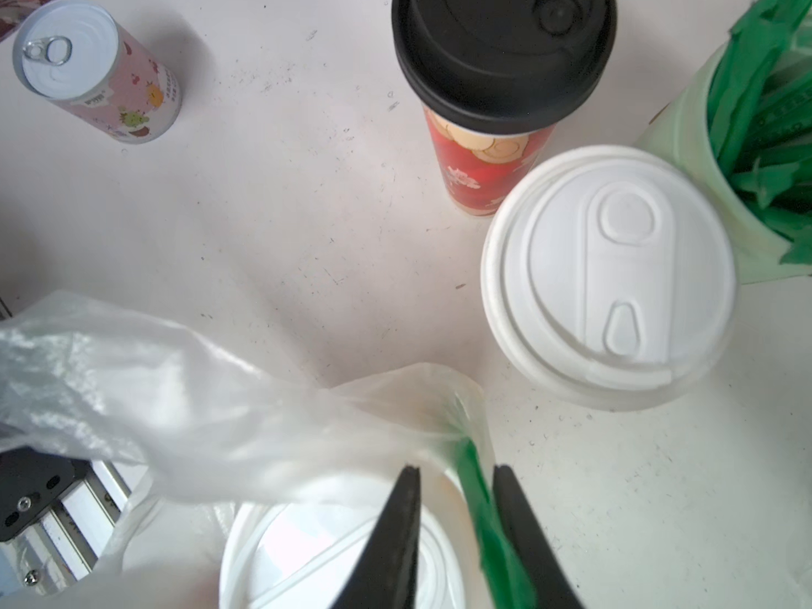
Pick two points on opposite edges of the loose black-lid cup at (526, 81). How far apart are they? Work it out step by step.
Actual span ~ 7.4 cm
Opposite edges: (407, 81), (598, 81)
Span in the image = 598 - 407 = 191 px
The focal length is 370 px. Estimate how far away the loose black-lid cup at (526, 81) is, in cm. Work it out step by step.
Depth = focal length * actual span / span in the image = 370 * 7.4 / 191 = 14.3 cm
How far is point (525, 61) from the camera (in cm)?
13.1
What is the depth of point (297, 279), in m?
0.30
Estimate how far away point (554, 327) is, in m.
0.12
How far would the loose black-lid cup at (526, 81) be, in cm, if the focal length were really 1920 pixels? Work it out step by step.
Depth = focal length * actual span / span in the image = 1920 * 7.4 / 191 = 74.4 cm
